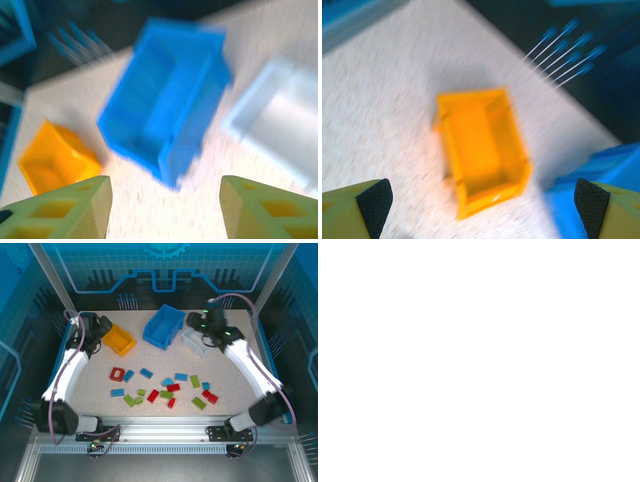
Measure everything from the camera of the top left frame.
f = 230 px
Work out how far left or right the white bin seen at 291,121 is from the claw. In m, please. Right by 0.19 metres.
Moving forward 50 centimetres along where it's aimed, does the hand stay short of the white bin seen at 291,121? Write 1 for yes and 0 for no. 0
